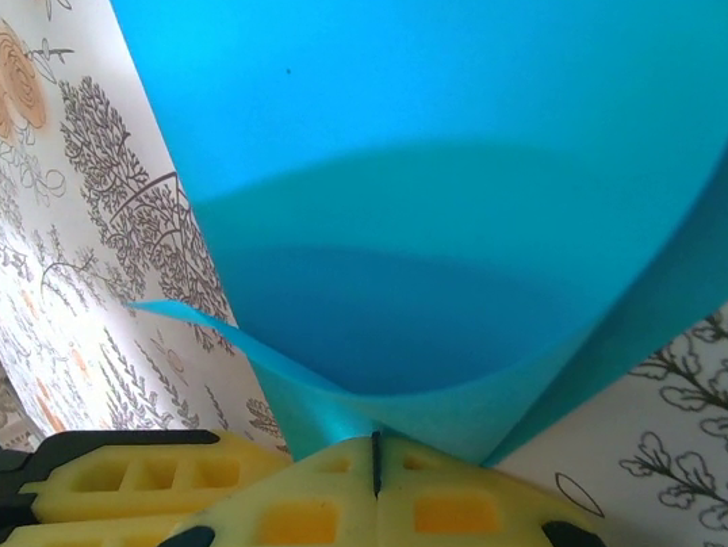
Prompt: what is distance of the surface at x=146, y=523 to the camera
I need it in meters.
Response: 0.099 meters

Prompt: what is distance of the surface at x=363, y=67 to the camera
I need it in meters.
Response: 0.061 meters

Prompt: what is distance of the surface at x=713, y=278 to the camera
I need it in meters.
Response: 0.046 meters

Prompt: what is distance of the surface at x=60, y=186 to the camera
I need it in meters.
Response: 0.162 meters

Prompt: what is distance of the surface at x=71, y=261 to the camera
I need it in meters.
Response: 0.189 meters

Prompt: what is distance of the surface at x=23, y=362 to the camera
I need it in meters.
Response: 0.398 meters

